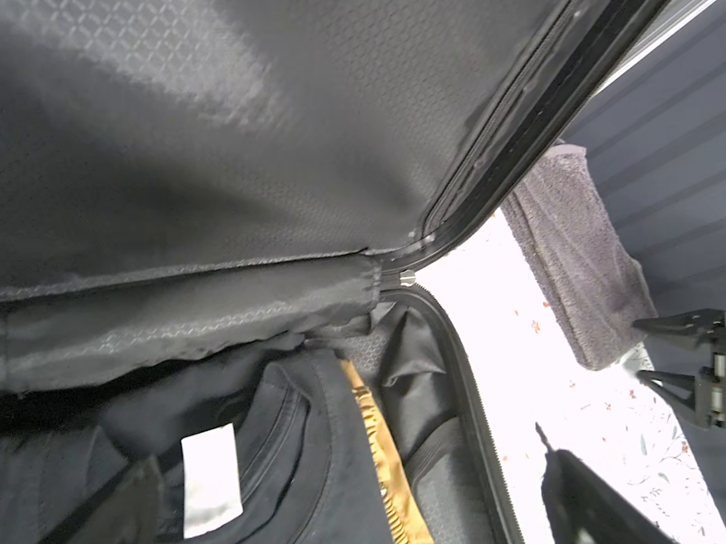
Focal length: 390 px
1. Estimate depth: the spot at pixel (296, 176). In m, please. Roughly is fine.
0.21 m
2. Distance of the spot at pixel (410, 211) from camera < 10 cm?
no
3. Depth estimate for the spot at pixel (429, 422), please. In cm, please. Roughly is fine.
32 cm
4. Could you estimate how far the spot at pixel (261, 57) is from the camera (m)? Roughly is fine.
0.15 m
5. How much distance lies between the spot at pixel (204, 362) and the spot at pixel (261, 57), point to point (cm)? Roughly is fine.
19 cm
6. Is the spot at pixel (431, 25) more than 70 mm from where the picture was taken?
yes
